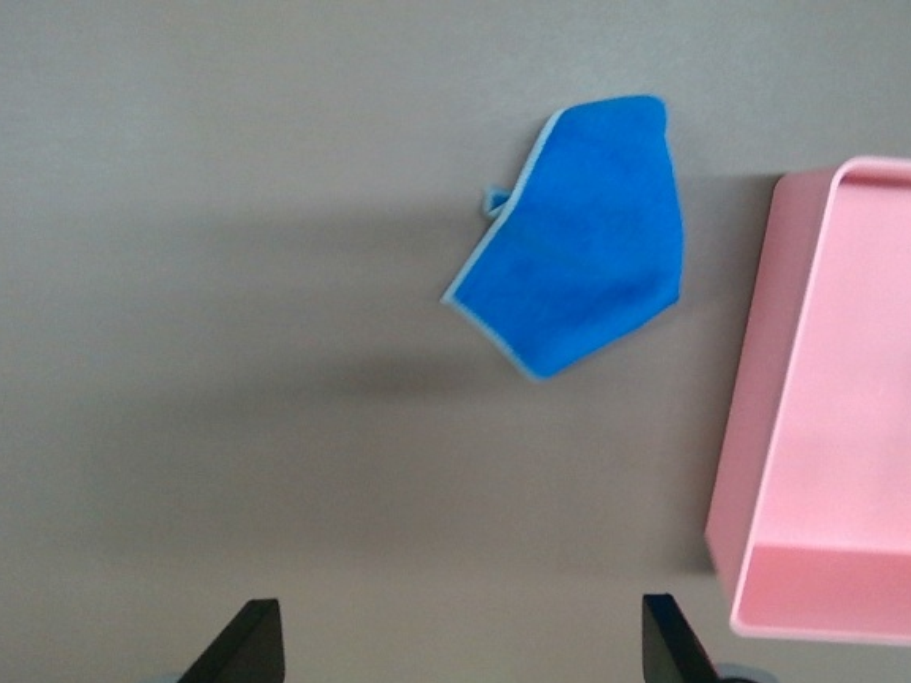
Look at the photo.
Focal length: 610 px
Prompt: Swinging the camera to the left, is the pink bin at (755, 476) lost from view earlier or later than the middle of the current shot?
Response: Earlier

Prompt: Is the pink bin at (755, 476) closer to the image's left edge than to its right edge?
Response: No

